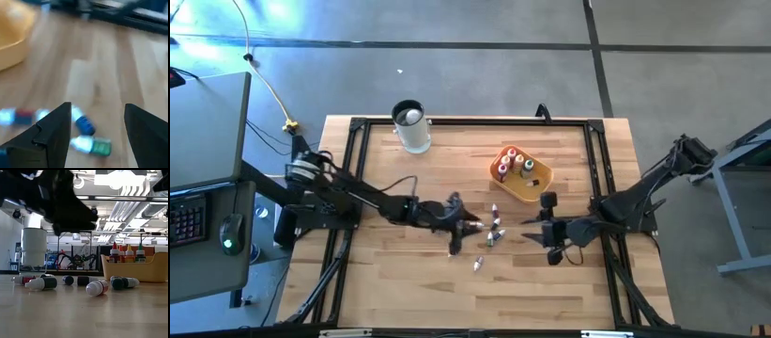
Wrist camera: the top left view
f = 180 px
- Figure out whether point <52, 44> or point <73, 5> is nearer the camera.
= point <52, 44>
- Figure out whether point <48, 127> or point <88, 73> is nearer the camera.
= point <48, 127>
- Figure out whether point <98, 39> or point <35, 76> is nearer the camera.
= point <35, 76>
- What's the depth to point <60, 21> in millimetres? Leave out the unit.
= 459
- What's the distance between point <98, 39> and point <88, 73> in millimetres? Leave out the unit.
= 137
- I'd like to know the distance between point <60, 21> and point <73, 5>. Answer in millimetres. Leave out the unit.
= 67
